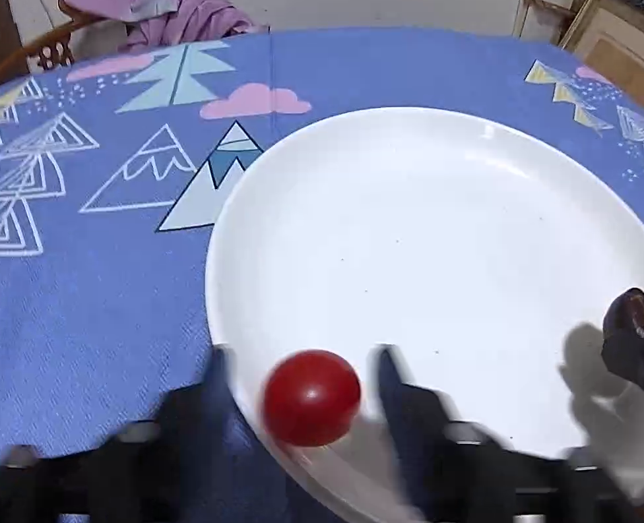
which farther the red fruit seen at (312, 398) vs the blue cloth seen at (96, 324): The blue cloth.
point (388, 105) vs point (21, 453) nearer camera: Point (21, 453).
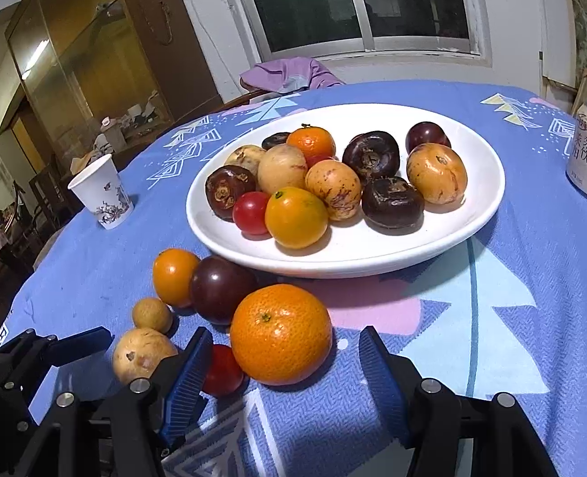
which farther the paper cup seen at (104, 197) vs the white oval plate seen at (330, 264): The paper cup.
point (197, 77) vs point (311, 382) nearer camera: Point (311, 382).
